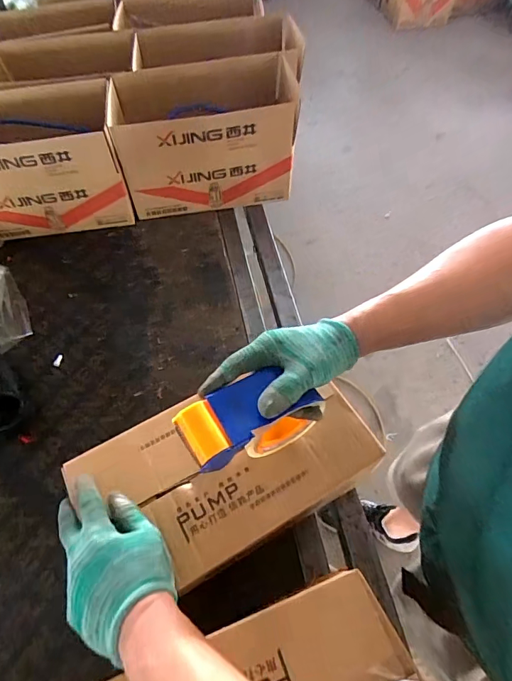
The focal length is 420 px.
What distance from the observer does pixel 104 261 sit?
82.7 centimetres

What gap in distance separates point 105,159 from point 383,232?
1.517m

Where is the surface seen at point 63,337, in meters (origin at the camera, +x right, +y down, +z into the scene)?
(-0.350, -0.007, 0.744)

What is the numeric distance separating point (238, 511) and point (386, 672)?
188 millimetres

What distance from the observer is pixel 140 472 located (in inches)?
19.21

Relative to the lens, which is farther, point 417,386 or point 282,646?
point 417,386

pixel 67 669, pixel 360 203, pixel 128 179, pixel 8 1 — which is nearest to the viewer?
pixel 67 669

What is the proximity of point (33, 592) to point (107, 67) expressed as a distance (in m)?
1.123

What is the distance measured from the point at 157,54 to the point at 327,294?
1.197m

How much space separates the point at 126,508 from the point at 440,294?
1.304 ft

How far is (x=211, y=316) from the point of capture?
2.525ft

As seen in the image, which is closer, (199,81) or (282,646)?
(282,646)

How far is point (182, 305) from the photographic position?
784mm

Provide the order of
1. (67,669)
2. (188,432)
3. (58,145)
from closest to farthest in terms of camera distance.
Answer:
(188,432), (67,669), (58,145)

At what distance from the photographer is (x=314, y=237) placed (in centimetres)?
189.2

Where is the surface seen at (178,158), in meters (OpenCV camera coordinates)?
(-0.145, -0.341, 0.764)

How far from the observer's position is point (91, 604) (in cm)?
38.3

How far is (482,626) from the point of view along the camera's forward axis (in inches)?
14.39

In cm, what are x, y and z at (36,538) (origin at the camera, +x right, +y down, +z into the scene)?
(-30.5, 27.4, 58.0)

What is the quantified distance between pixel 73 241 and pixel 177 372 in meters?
0.390

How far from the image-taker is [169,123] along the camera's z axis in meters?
0.693

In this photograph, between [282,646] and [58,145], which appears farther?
[58,145]

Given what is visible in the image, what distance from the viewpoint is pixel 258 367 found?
1.457 feet
